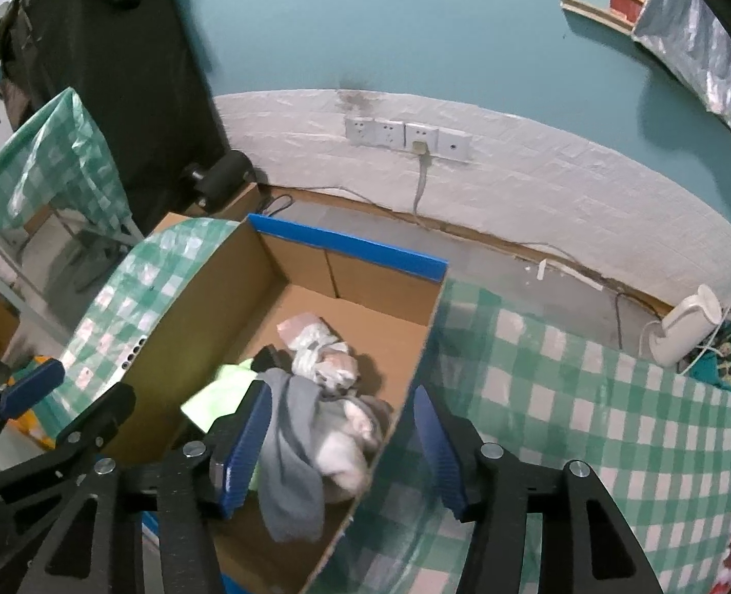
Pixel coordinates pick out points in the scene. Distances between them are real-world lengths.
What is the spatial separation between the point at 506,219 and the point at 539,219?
10.1cm

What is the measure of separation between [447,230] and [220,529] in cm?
91.9

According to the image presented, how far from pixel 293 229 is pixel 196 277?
0.111 m

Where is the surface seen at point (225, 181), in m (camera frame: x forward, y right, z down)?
(0.910, -0.446, -0.381)

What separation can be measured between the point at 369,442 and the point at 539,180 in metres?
0.740

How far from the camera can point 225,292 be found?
1.080 ft

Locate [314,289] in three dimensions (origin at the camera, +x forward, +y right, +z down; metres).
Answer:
(0.390, -0.063, -0.010)

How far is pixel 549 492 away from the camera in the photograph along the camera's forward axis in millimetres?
63

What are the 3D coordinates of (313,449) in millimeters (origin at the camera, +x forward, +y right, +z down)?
(195, -34, 103)

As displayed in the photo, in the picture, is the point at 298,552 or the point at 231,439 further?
the point at 298,552

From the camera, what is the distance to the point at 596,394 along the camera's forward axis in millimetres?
284

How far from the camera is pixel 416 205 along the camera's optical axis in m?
0.930

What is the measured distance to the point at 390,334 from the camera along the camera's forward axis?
0.351 metres

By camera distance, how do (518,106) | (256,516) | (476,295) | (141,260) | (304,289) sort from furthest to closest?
1. (518,106)
2. (141,260)
3. (304,289)
4. (476,295)
5. (256,516)

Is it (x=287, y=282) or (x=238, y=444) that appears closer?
(x=238, y=444)

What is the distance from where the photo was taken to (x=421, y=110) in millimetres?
671

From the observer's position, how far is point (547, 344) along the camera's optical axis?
31.3cm

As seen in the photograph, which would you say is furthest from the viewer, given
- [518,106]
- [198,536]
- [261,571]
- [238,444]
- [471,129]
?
[471,129]

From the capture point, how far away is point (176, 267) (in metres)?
0.450

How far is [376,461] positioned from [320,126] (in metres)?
0.891

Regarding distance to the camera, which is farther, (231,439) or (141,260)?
(141,260)

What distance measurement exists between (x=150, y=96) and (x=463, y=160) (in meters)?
0.904

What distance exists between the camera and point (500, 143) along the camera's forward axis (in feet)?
2.136
